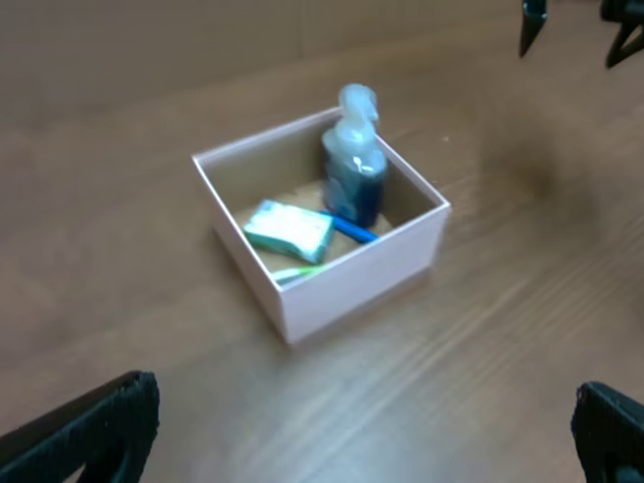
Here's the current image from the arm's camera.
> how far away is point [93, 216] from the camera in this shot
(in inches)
The camera is 21.2 inches from point [93, 216].
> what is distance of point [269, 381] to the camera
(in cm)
Somewhere near 41.2 centimeters.
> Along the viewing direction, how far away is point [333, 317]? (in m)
Looks like 0.441 meters.
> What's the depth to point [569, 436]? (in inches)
Close to 14.7 inches.
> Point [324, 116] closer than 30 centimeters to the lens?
No
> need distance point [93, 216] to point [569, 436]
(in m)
About 0.560 meters apart.
